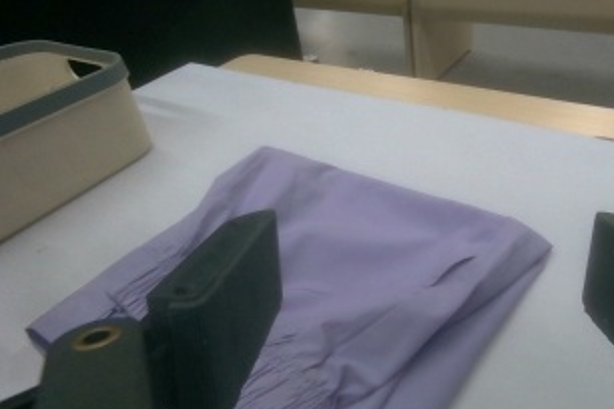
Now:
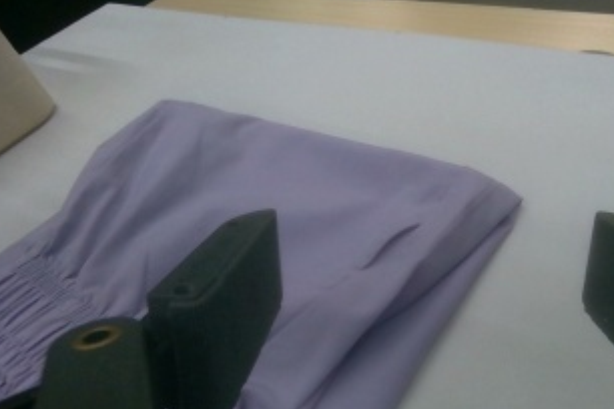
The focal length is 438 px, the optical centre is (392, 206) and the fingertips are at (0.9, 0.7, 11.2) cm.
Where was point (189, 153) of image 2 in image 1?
[287, 189]
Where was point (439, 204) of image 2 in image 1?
[489, 243]
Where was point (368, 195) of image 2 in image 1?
[429, 233]
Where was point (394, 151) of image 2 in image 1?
[451, 201]
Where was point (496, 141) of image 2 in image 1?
[529, 201]
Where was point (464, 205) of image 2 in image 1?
[510, 245]
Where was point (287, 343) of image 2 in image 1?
[376, 334]
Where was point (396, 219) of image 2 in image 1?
[454, 252]
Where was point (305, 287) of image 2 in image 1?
[384, 297]
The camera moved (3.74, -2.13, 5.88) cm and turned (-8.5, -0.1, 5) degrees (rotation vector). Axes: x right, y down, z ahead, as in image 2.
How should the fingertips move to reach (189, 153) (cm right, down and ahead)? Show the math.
Match in image 1: (287, 189)
Lens distortion: small
Corrected for the turn = (287, 189) rotated by (8.5, 0.1, -5) degrees = (282, 133)
Disparity in x = 282 - 189 = 93 px
Pixels from centre = 282 - 392 = -110 px
Depth = (focal length * move right - pixels from centre * move ahead) / disparity = (438 * 3.74 - (-110) * 5.88) / 93 = (1638.12 - (-646.8)) / 93 = 2284.92 / 93 = 24.6 cm
Right of the camera = (x - centre x) * depth / focal length = (189 - 392) * 24.6 / 438 = -11.4 cm
Down from the camera = (y - centre y) * depth / focal length = (153 - 206) * 24.6 / 438 = -3.0 cm
From the fingertips = (right, down, depth) - fingertips = (-11.4, -3.0, 24.6) - (0.9, 0.7, 11.2) = (-12.3, -3.7, 13.4) cm
Would the fingertips close on that exact spot? no
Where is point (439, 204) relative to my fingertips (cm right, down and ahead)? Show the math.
Match in image 1: (489, 243)
Lens distortion: small
Corrected for the turn = (489, 243) rotated by (8.5, 0.1, -5) degrees = (490, 169)
Disparity in x = 490 - 439 = 51 px
Pixels from centre = 490 - 392 = 98 px
Depth = (focal length * move right - pixels from centre * move ahead) / disparity = (438 * 3.74 - 98 * 5.88) / 51 = (1638.12 - 576.24) / 51 = 1061.88 / 51 = 20.8 cm
Right of the camera = (x - centre x) * depth / focal length = (439 - 392) * 20.8 / 438 = 2.2 cm
Down from the camera = (y - centre y) * depth / focal length = (204 - 206) * 20.8 / 438 = -0.1 cm
From the fingertips = (right, down, depth) - fingertips = (2.2, -0.1, 20.8) - (0.9, 0.7, 11.2) = (1.3, -0.8, 9.6) cm
Would the fingertips close on that exact spot? no
